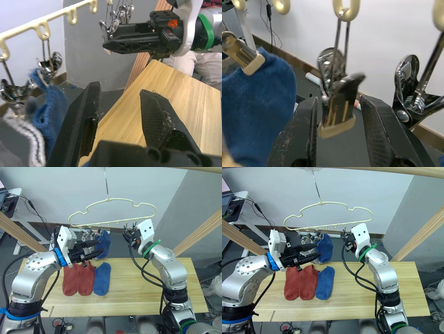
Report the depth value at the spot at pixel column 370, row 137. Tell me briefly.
Roughly 8.3 cm.
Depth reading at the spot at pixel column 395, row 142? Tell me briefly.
Estimated at 6.5 cm.
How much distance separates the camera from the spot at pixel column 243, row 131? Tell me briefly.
That's 18.3 cm.
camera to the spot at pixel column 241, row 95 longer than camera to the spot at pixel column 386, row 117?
yep
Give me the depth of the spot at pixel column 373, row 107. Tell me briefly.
About 8.3 cm.
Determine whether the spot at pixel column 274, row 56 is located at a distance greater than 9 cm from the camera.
yep
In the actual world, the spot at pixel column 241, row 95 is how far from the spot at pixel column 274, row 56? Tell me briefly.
Around 4.6 cm.
